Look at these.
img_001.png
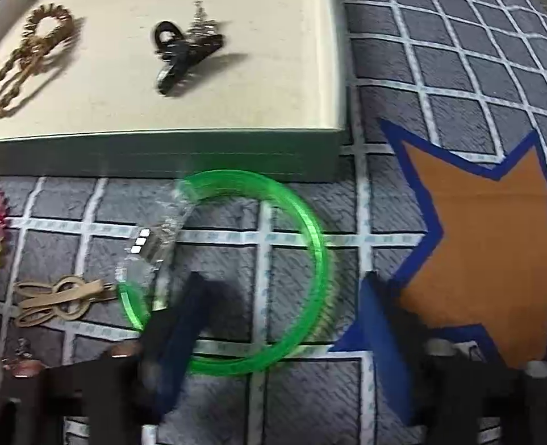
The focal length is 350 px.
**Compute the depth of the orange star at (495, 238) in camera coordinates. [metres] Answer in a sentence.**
The image puts the orange star at (495, 238) at a depth of 0.132 m.

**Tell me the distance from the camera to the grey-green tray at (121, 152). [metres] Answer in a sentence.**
Looking through the camera, the grey-green tray at (121, 152) is about 0.127 m away.

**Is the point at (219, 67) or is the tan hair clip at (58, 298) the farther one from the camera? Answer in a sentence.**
Given the point at (219, 67) and the tan hair clip at (58, 298), the farther one from the lens is the point at (219, 67).

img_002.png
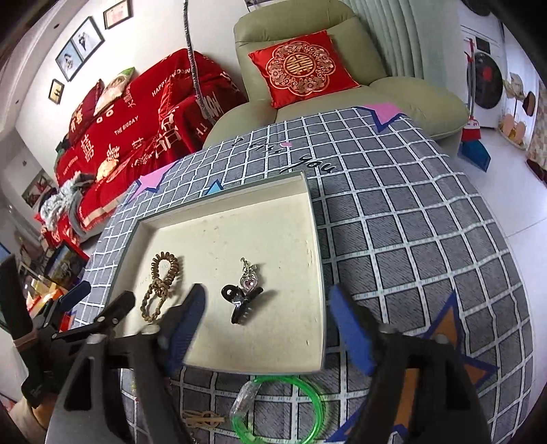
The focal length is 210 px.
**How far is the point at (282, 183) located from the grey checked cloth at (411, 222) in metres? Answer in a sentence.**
A string stretched from the point at (282, 183) to the grey checked cloth at (411, 222) would measure 0.158 m.

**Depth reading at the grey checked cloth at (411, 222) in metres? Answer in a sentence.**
The camera is separated from the grey checked cloth at (411, 222) by 0.189 m.

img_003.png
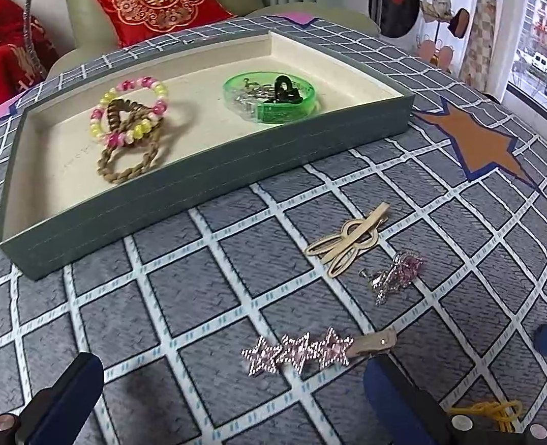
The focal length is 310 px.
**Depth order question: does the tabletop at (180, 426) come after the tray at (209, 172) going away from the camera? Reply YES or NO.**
NO

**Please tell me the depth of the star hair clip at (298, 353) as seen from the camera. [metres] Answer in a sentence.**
The depth of the star hair clip at (298, 353) is 0.119 m.

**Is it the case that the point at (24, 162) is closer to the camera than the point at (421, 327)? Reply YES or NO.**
NO

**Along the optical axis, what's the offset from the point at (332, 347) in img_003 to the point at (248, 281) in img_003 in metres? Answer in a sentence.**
With the point at (332, 347) in img_003 set to zero depth, the point at (248, 281) in img_003 sits at 0.021 m.

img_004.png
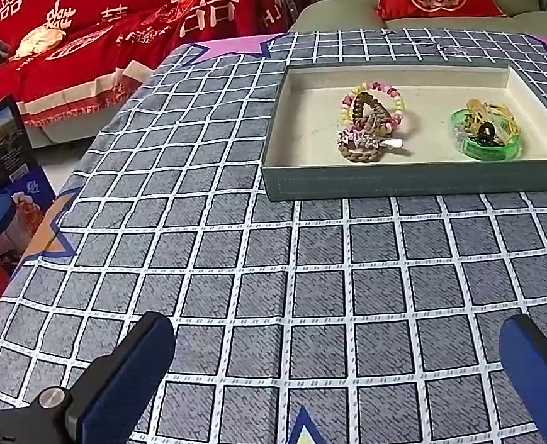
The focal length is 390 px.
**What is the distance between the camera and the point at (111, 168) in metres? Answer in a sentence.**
Seen from the camera, the point at (111, 168) lies at a depth of 0.405 m.

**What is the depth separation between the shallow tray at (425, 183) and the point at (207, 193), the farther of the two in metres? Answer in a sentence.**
Depth-wise, the point at (207, 193) exceeds the shallow tray at (425, 183) by 0.055 m.

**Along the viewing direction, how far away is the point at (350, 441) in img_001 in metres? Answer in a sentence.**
The estimated depth of the point at (350, 441) in img_001 from the camera is 0.104 m.

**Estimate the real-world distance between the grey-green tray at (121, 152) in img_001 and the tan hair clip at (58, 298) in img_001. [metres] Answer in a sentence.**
Going straight from the grey-green tray at (121, 152) in img_001 to the tan hair clip at (58, 298) in img_001 covers 0.066 m.

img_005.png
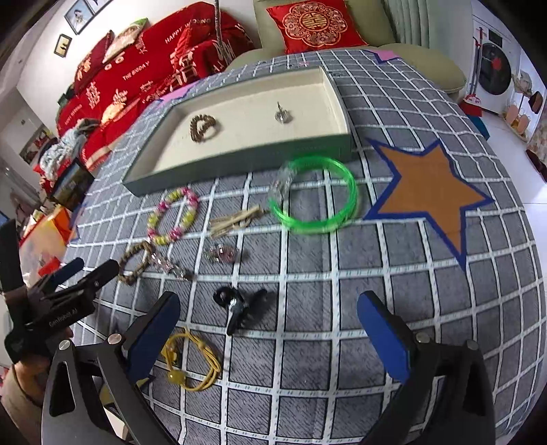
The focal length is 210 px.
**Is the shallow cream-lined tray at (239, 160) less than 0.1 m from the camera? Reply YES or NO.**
NO

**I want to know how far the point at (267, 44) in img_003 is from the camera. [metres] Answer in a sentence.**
The depth at the point at (267, 44) in img_003 is 0.337 m.

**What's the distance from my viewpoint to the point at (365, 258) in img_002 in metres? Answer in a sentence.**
The range from the camera to the point at (365, 258) in img_002 is 0.185 m.

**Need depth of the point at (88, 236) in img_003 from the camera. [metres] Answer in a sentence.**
As far as I can tell, the point at (88, 236) in img_003 is 0.142 m from the camera.

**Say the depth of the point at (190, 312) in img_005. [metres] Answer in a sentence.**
The depth of the point at (190, 312) in img_005 is 0.161 m.

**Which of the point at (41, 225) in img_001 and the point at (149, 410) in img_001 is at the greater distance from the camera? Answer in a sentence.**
Between the point at (41, 225) in img_001 and the point at (149, 410) in img_001, the object deeper in the scene is the point at (41, 225) in img_001.

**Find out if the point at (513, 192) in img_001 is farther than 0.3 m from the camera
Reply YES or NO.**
NO

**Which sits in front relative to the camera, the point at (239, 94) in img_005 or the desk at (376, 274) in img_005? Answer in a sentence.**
Comparing the point at (239, 94) in img_005 with the desk at (376, 274) in img_005, the nearer to the camera is the desk at (376, 274) in img_005.

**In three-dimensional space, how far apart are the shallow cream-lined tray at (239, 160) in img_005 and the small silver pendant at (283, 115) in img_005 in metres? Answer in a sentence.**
The direct distance between the shallow cream-lined tray at (239, 160) in img_005 and the small silver pendant at (283, 115) in img_005 works out to 0.102 m.

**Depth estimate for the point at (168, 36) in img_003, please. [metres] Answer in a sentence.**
The estimated depth of the point at (168, 36) in img_003 from the camera is 0.457 m.

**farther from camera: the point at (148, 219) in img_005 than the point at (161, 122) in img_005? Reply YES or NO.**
NO

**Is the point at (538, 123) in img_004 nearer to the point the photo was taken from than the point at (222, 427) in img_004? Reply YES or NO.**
NO

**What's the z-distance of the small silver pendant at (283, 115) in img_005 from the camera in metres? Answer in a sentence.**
The z-distance from the camera to the small silver pendant at (283, 115) in img_005 is 0.239 m.

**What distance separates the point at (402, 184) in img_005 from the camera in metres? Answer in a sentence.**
The camera is separated from the point at (402, 184) in img_005 by 0.160 m.

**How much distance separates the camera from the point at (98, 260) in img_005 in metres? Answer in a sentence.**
Seen from the camera, the point at (98, 260) in img_005 lies at a depth of 0.235 m.

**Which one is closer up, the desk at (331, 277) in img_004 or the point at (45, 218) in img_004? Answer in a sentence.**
Measured from the camera, the closer of the desk at (331, 277) in img_004 and the point at (45, 218) in img_004 is the desk at (331, 277) in img_004.

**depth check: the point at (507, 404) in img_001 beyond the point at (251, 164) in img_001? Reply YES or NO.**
NO

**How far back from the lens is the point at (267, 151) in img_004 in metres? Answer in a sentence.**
Along the camera's viewing axis, the point at (267, 151) in img_004 is 0.326 m out.

